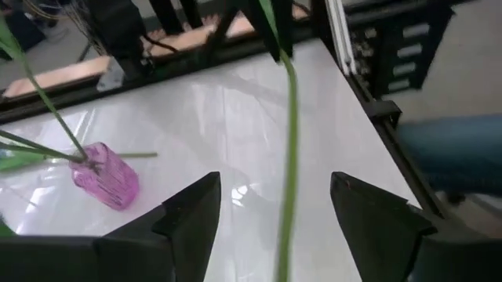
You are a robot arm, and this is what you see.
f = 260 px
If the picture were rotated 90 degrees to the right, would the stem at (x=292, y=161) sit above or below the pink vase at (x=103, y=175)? below
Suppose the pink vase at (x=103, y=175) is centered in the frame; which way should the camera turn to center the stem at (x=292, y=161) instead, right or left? right
